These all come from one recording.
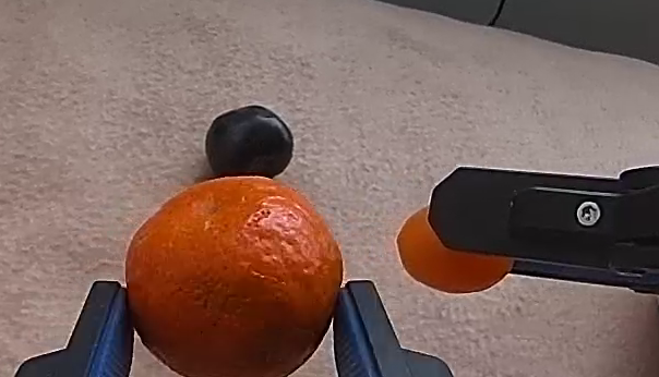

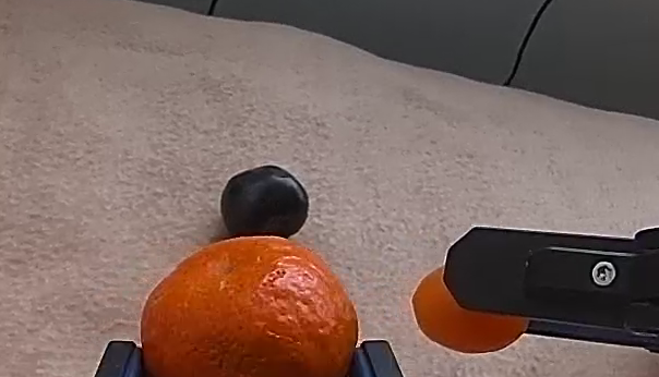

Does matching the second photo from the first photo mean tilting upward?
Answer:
yes
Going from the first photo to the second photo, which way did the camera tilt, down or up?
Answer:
up
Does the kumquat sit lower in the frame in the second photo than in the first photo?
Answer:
yes
